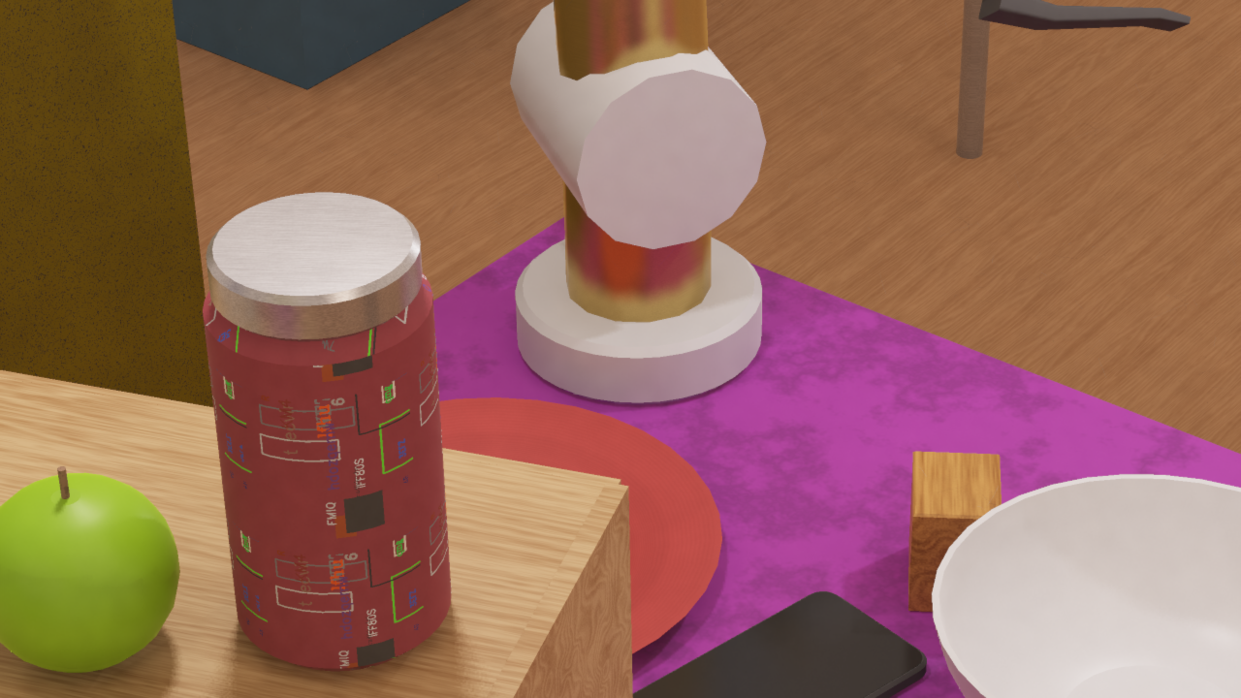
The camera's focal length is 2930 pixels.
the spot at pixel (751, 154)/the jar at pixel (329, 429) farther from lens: The spot at pixel (751, 154)
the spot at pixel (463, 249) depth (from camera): 2.9 meters
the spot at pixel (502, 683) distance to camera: 0.9 meters
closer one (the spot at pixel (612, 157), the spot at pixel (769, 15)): The spot at pixel (612, 157)
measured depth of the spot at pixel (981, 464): 1.3 meters
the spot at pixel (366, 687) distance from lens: 0.9 meters
